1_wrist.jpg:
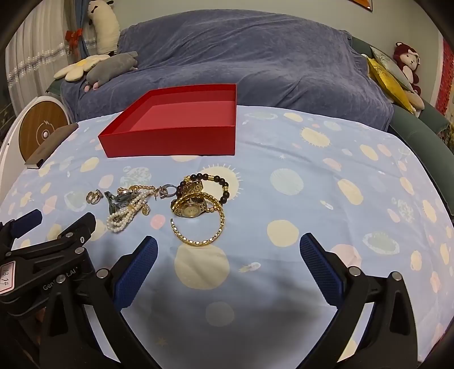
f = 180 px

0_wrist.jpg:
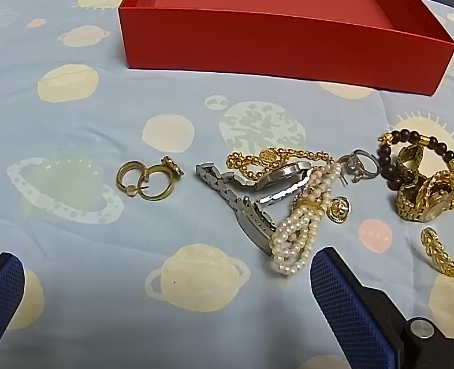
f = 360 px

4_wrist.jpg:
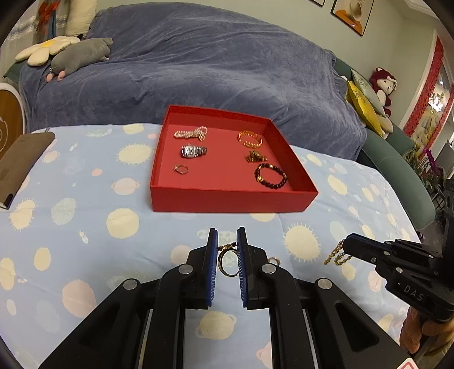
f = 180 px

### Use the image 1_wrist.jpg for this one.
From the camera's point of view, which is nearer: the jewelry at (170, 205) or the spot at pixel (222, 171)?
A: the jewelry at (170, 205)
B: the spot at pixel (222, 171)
A: the jewelry at (170, 205)

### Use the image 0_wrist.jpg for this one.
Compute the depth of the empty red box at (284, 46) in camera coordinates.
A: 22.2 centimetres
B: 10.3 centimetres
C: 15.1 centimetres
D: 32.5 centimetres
A: 22.2 centimetres

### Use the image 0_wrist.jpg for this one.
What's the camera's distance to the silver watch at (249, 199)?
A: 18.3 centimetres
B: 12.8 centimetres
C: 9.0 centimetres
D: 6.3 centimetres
A: 18.3 centimetres

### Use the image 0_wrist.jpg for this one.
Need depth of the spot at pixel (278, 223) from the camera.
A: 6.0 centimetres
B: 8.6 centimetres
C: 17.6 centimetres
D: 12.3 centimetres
C: 17.6 centimetres

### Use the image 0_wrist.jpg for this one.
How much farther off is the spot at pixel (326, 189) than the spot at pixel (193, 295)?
2.5 centimetres

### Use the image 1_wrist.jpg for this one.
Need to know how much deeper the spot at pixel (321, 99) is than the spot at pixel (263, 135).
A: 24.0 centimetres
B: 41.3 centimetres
B: 41.3 centimetres

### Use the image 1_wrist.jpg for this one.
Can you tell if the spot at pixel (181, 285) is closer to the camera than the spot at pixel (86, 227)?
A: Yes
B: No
B: No

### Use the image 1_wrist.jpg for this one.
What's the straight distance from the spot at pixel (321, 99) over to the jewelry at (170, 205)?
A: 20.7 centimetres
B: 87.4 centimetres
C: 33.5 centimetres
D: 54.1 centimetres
B: 87.4 centimetres

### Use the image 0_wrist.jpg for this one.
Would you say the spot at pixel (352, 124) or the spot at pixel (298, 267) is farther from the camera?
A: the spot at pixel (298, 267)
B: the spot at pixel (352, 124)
B: the spot at pixel (352, 124)

